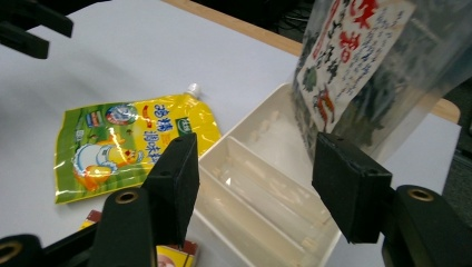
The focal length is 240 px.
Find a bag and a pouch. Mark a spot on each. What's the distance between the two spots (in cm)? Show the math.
Bag: at (367, 67), depth ≈ 16.8 cm
Pouch: at (127, 138), depth ≈ 31.6 cm
Offset across the image ≈ 24.0 cm
Depth offset = 31.6 - 16.8 = 14.8 cm
Total distance = √(offset across the image² + depth offset²) = √(24.0² + 14.8²) = 28.2 cm
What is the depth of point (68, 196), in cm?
27.0
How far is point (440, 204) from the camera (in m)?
0.061
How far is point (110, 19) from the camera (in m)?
0.542
